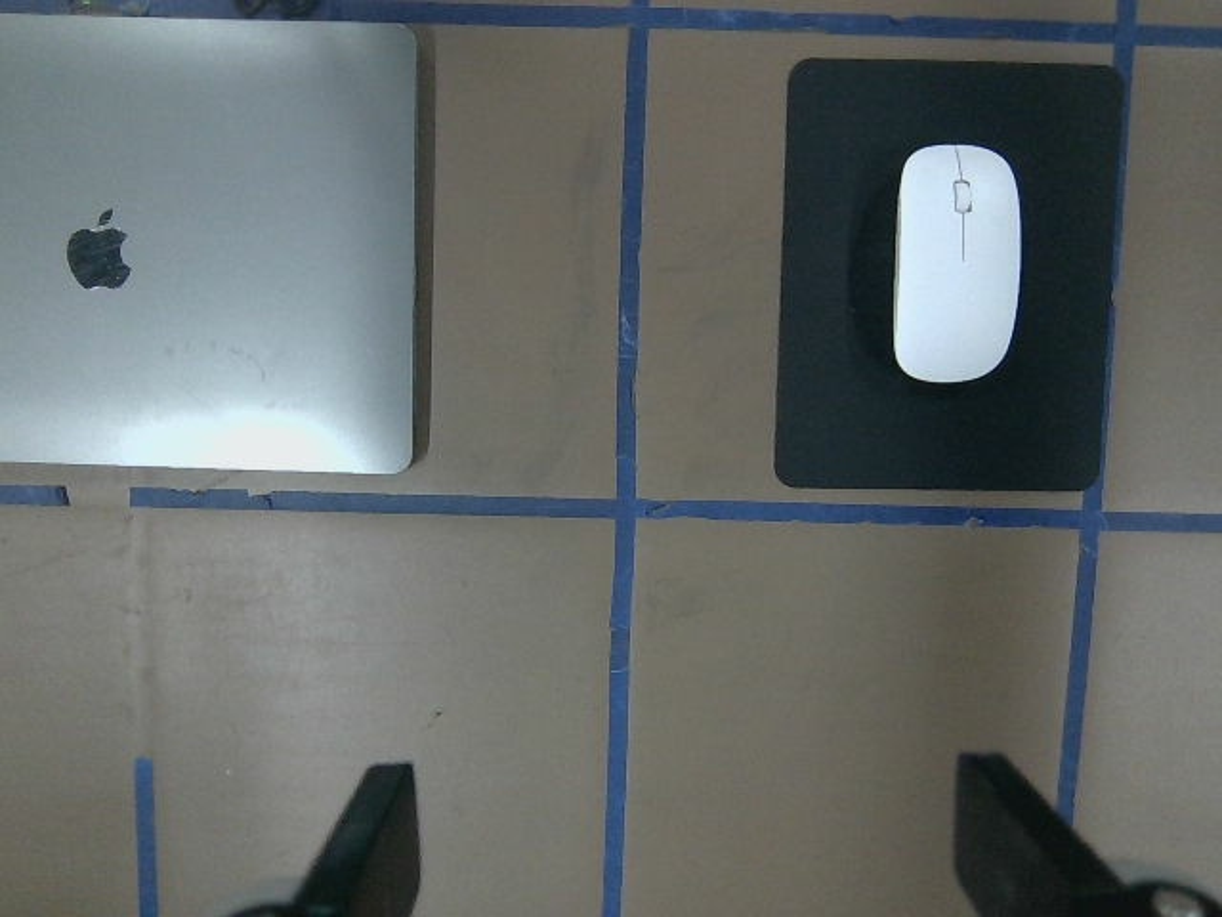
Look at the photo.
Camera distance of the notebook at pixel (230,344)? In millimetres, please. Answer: 432 mm.
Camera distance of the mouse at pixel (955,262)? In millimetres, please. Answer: 410 mm.
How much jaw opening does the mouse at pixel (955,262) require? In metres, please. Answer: 0.058 m.
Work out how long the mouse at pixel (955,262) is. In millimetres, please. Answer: 111 mm.
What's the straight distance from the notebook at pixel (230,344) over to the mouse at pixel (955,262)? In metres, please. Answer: 0.347 m.
